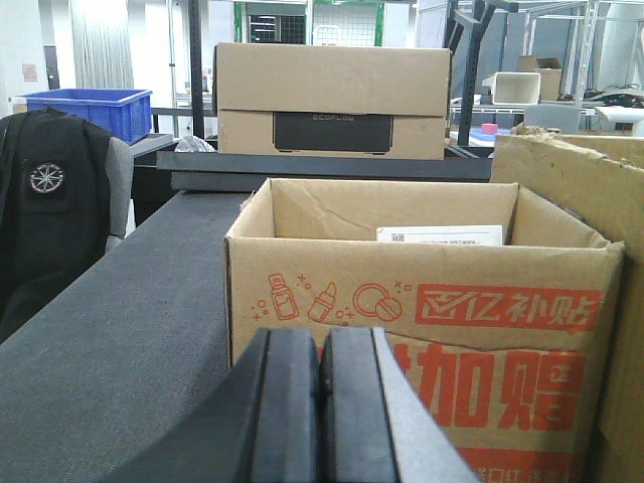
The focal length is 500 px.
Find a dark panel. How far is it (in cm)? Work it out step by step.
Pixel: (332, 134)
Opposite edges: (273, 131), (391, 133)
Apparent span = √((391 - 273)² + (133 - 131)²) = 118 px
Real span ≈ 25.0 cm
Depth = focal length · real span / apparent span = 500 · 25.0 / 118 = 105.9 cm
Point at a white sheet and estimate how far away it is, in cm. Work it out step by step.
Pixel: (440, 233)
Opposite edges: (376, 235), (503, 235)
Apparent span = 503 - 376 = 127 px
Real span ≈ 10.3 cm
Depth = focal length · real span / apparent span = 500 · 10.3 / 127 = 40.6 cm
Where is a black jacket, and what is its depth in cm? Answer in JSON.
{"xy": [45, 201], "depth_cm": 106.6}
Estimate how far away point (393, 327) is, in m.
0.267
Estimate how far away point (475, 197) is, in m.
0.409
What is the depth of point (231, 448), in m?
0.065
